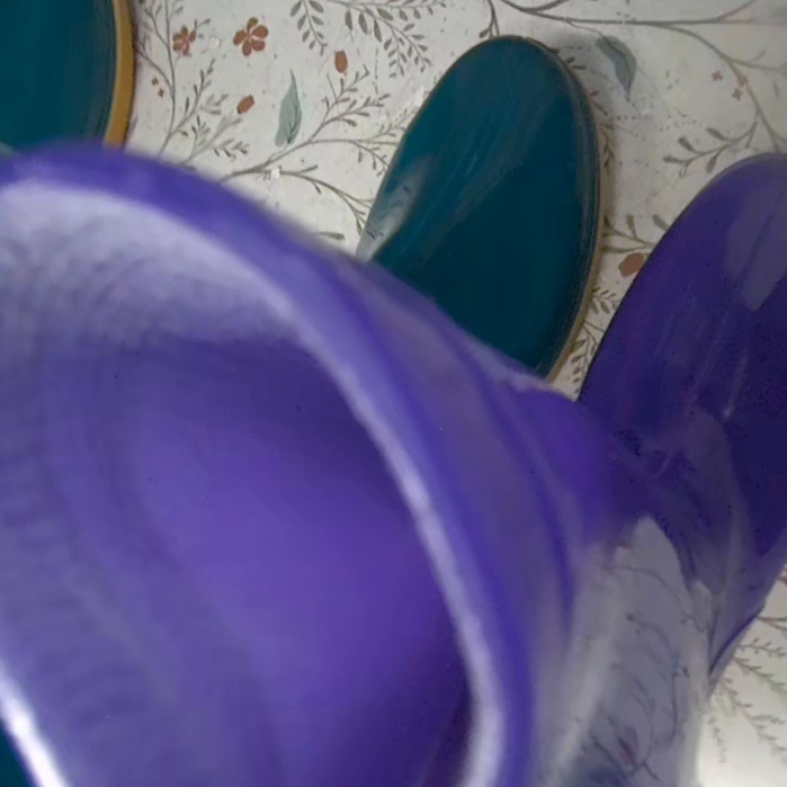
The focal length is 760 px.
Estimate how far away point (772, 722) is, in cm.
28.3
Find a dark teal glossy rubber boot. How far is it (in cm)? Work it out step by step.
Pixel: (486, 208)
Edge pixels: (403, 142), (595, 238)
Span in pixels = √((595 − 403)² + (238 − 142)²) = 215 px
True span ≈ 7.7 cm
Depth = focal length × true span ÷ span in pixels = 760 × 7.7 ÷ 215 = 27.2 cm
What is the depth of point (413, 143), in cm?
27.6
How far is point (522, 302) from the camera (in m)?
0.27
